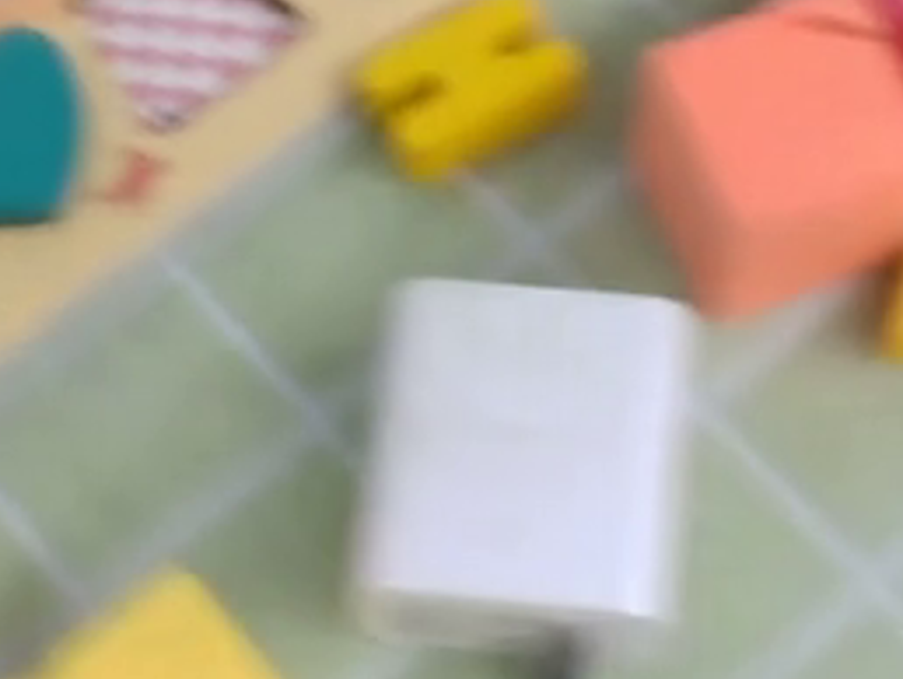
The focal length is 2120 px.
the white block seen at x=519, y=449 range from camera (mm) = 320
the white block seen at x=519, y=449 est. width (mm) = 47
